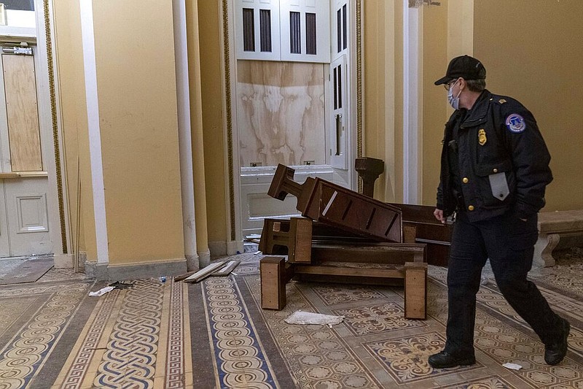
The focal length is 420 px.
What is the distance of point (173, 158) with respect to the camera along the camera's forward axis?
160 inches

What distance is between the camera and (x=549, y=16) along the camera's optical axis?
14.8 feet

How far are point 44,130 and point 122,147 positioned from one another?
114cm

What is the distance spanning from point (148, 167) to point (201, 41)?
5.48ft

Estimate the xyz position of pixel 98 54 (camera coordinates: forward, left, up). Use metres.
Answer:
(3.83, 1.75, 1.26)

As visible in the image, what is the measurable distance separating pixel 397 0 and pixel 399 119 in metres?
1.37

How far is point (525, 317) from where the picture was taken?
2.14 metres

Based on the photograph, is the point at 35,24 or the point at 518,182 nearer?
the point at 518,182

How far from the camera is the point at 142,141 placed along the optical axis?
3977mm

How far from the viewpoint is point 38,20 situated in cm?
429

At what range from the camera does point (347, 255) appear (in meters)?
3.45

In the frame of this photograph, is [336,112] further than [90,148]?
Yes

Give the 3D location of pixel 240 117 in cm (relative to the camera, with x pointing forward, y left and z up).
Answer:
(594, 72, 108)

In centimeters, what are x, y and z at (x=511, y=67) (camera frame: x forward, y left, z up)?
(439, -228, 131)

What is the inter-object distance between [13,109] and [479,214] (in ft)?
16.4

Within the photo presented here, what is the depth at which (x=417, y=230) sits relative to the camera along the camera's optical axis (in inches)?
171

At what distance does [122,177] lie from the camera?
395 centimetres

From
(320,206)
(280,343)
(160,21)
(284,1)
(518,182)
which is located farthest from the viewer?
(284,1)

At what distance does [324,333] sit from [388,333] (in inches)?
16.0

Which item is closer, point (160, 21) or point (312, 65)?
point (160, 21)

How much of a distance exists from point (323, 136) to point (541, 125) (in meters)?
2.84

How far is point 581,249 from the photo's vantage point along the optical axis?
4746mm

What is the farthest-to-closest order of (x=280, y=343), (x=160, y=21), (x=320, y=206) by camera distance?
1. (x=160, y=21)
2. (x=320, y=206)
3. (x=280, y=343)
